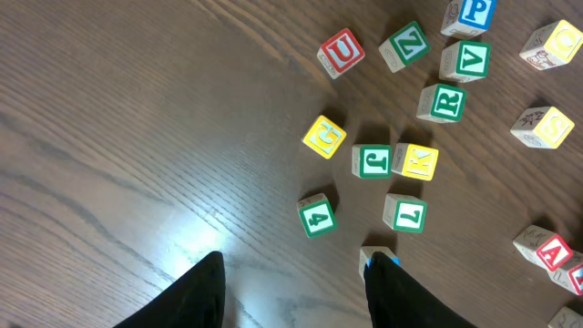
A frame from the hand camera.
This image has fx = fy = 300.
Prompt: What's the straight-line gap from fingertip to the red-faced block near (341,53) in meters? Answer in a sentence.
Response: Right now, the red-faced block near (341,53) is 0.216 meters from the gripper tips.

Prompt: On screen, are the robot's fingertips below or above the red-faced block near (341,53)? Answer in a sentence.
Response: In the picture, the robot's fingertips are below the red-faced block near (341,53).

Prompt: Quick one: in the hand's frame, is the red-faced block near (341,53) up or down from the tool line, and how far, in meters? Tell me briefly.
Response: Move 0.046 meters up.

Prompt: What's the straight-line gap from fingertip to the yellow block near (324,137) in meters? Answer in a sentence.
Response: Right now, the yellow block near (324,137) is 0.185 meters from the gripper tips.

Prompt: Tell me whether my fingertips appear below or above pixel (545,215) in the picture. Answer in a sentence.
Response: In the picture, the fingertips are below pixel (545,215).

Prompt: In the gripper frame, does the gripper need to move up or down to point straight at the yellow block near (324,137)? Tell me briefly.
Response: It's down.

